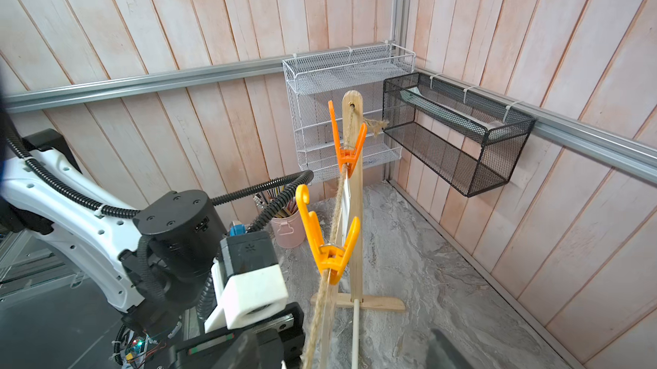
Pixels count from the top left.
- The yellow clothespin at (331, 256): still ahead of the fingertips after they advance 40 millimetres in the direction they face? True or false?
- True
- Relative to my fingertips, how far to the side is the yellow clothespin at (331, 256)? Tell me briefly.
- My estimate is 9 millimetres to the left.
